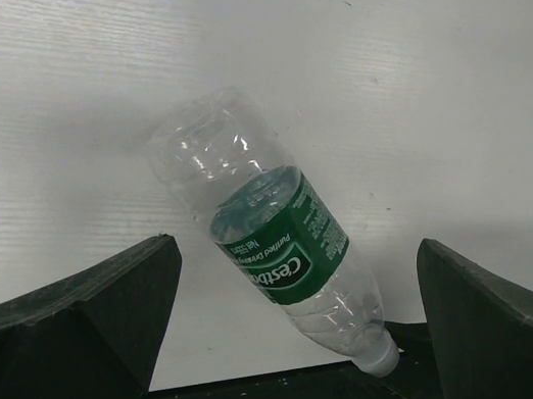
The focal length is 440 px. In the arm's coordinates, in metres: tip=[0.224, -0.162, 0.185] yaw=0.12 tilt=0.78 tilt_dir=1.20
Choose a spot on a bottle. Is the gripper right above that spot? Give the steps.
Bottle: pixel (257, 214)
Where the gripper would land: (198, 169)
Offset right in the image ~ 0.014 m
Offset up in the image ~ -0.012 m
Image right, in the arm's axes = (cos(yaw), sin(yaw)) = (cos(0.12), sin(0.12)) = (0.993, 0.120)
Image up, in the arm's axes = (-sin(yaw), cos(yaw)) = (-0.120, 0.993)
Move = offset right * image right + offset up * image up = 0.014 * (0.993, 0.120) + (-0.012) * (-0.120, 0.993) = (0.015, -0.010) m
New position = tip + move = (0.224, -0.162) + (0.015, -0.010) = (0.239, -0.172) m
Length of the move = sqrt(0.015**2 + (-0.010)**2) = 0.018 m
Lined up (within 0.02 m)? 0.018 < 0.02, so yes
